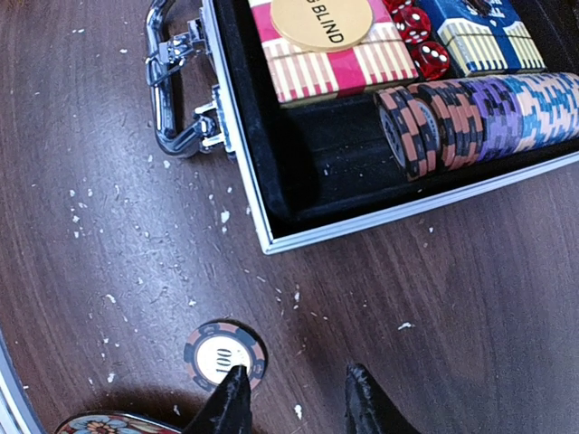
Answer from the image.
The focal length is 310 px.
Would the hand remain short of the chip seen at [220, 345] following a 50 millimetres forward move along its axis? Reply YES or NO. NO.
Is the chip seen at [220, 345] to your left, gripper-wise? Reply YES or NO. YES.
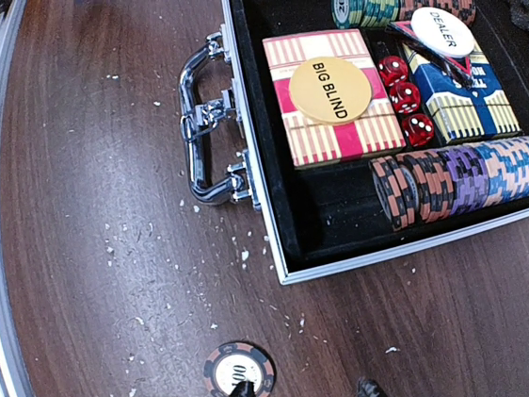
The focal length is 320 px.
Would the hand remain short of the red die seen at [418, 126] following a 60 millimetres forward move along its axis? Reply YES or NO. YES.
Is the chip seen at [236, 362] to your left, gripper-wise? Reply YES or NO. YES.
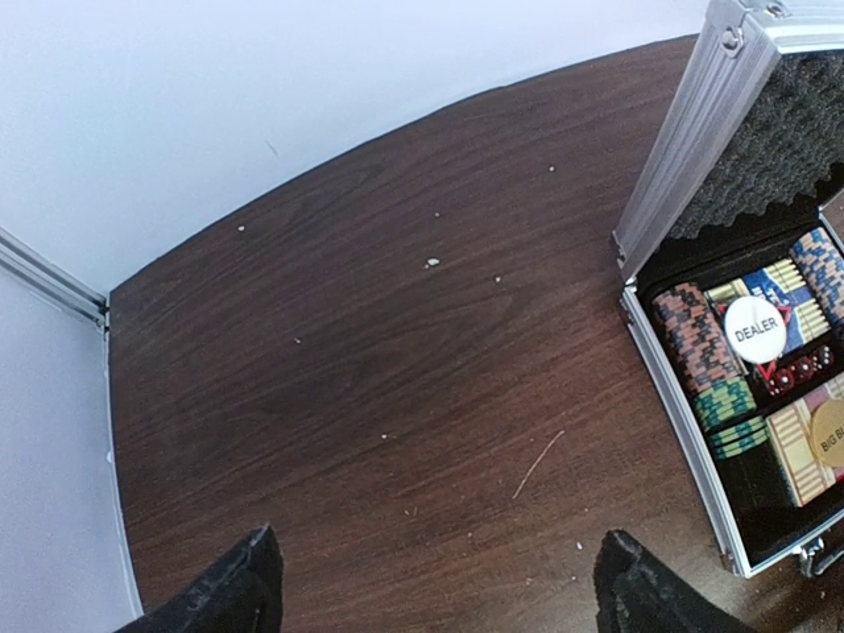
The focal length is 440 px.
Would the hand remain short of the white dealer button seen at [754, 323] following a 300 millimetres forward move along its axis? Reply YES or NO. NO.
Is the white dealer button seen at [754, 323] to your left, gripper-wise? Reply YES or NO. NO.
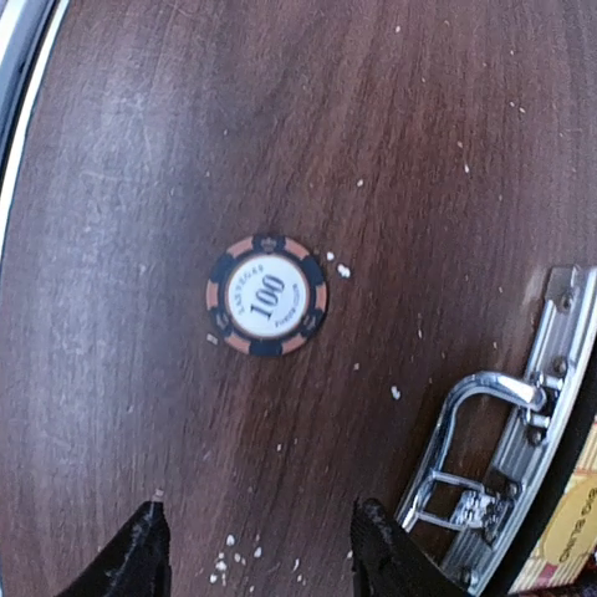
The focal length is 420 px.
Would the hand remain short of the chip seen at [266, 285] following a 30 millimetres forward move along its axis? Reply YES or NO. YES.
